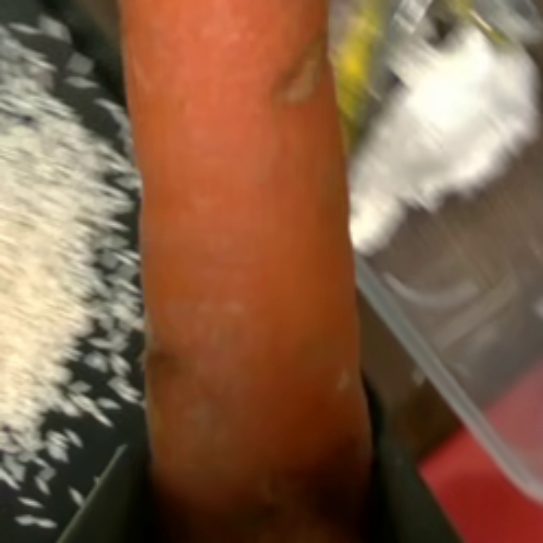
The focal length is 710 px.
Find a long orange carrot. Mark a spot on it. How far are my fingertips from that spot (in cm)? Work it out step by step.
Where the fingertips would meet: pixel (261, 481), depth ≈ 9.5 cm
Long orange carrot: pixel (259, 417), depth ≈ 7.5 cm
Ahead = object depth - fingertip depth = 7.5 - 9.5 = -2.0 cm
Right of the fingertips ≈ 0.0 cm
Down from the fingertips ≈ -1.4 cm
Straight-line distance = √(ahead² + right² + down²) = √((-2.0)² + 0.0² + (-1.4)²) = 2.4 cm
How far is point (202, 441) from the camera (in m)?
0.08
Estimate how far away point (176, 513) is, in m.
0.08
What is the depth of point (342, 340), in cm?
7.8
